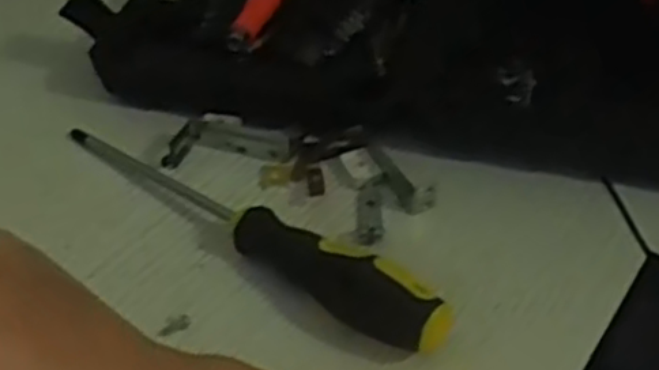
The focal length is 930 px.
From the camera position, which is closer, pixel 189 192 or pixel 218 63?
pixel 189 192

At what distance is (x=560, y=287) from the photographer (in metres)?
0.400

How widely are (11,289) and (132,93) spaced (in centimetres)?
27.7

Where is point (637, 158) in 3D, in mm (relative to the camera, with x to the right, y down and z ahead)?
(150, -13, 449)

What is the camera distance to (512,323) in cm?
38.5

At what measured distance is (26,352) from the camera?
0.225 metres

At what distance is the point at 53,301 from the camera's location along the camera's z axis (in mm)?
238

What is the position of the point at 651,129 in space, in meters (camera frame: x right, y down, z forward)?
(0.156, -0.027, 0.450)

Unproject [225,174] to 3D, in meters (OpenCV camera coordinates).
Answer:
(-0.052, -0.005, 0.460)

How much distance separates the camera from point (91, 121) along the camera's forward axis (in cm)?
48.4

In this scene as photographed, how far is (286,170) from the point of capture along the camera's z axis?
46.0 cm

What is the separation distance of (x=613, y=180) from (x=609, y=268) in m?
0.059

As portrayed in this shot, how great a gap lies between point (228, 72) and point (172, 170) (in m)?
0.073

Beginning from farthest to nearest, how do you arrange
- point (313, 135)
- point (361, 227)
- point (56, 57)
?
1. point (56, 57)
2. point (313, 135)
3. point (361, 227)

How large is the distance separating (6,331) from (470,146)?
287 millimetres

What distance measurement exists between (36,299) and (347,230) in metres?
0.214

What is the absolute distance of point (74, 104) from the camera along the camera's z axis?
19.54 inches

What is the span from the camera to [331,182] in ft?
1.478

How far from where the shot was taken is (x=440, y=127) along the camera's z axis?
0.469 metres

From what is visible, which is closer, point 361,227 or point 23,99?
point 361,227

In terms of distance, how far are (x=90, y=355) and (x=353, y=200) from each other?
0.723 ft

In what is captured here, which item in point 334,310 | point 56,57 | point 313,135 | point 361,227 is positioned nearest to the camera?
point 334,310

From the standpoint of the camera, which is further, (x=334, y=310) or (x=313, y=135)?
(x=313, y=135)
